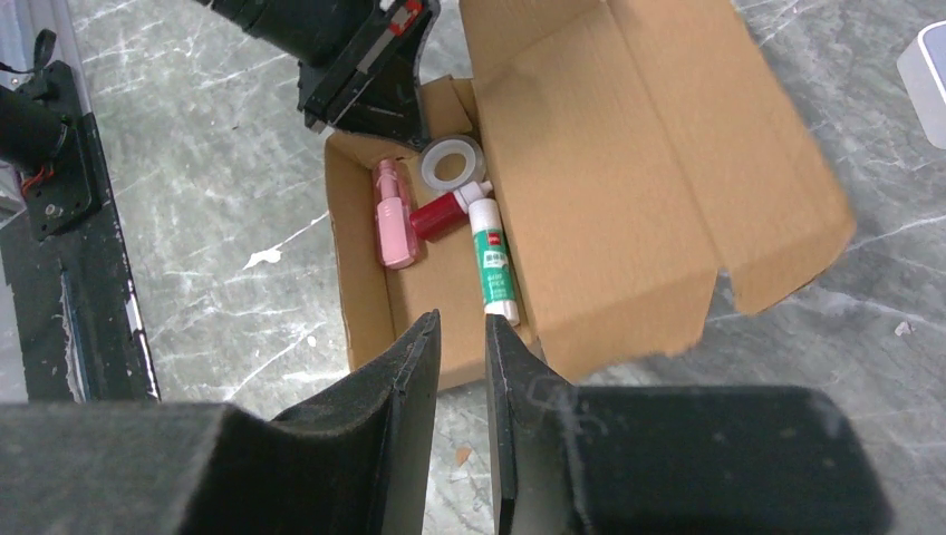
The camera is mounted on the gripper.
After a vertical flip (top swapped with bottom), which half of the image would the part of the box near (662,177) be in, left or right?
Right

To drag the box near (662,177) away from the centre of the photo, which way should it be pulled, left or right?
Right

